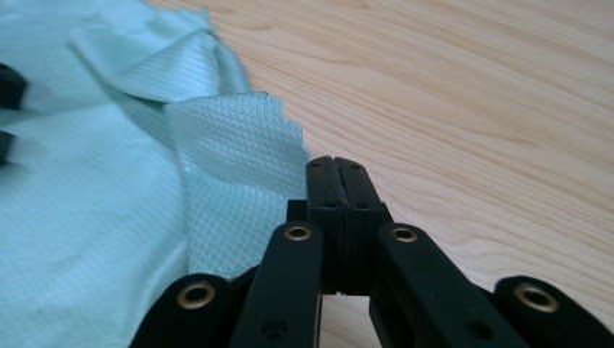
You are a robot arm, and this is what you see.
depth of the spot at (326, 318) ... 12.2 centimeters
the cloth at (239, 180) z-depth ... 12.5 centimeters
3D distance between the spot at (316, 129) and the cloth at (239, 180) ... 6.2 centimeters
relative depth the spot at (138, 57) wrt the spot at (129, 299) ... 6.8 centimeters
